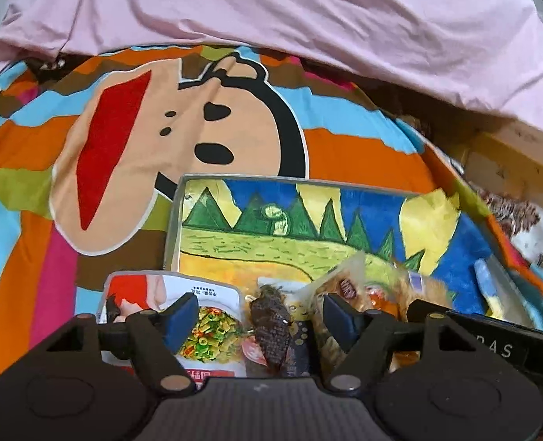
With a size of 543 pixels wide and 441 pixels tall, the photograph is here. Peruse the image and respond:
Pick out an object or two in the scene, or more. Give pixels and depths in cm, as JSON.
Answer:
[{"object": "dark brown wrapped snack", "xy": [271, 328], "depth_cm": 17.4}, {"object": "painted metal tray", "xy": [177, 207], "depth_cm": 25.6}]

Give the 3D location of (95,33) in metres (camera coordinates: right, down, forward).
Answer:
(-0.355, -0.389, 0.417)

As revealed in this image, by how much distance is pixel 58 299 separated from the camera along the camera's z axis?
0.149m

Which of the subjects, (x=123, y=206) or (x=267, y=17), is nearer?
(x=123, y=206)

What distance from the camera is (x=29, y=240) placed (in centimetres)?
16.7

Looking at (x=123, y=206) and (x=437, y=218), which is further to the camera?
(x=437, y=218)

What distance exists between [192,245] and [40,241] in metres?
0.132

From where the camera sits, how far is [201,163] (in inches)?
12.16

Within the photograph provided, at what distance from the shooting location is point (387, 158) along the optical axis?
0.397 m

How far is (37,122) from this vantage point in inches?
10.38

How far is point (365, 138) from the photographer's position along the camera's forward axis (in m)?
0.401

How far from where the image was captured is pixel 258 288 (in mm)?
213

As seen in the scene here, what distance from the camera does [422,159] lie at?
0.430m

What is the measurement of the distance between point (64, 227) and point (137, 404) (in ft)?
0.657

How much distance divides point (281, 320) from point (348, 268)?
0.183 feet

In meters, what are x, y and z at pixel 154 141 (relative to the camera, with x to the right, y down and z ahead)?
(-0.125, -0.086, 0.286)

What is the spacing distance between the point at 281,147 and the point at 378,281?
197 millimetres

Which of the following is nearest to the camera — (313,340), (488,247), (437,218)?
(313,340)
